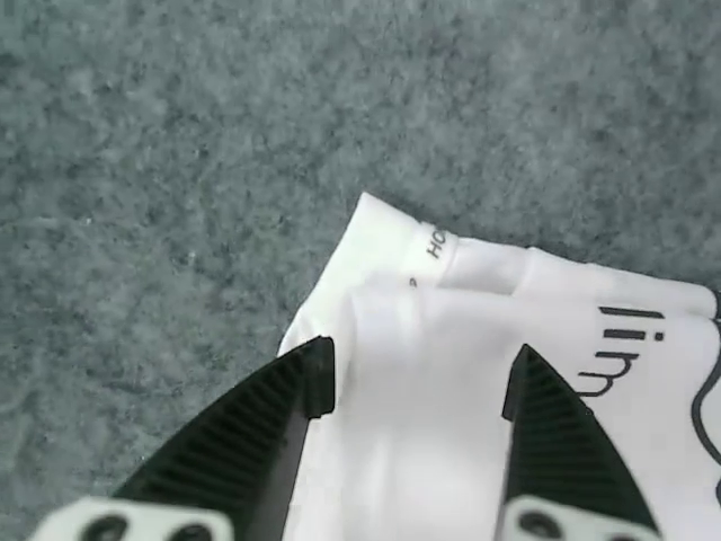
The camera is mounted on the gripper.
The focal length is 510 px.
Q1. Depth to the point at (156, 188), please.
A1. 15.3 cm

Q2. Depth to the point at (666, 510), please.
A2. 16.1 cm

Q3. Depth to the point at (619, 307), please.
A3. 15.5 cm

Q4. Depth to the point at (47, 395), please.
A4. 17.0 cm

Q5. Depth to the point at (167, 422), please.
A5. 17.4 cm

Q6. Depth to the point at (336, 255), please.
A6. 15.7 cm

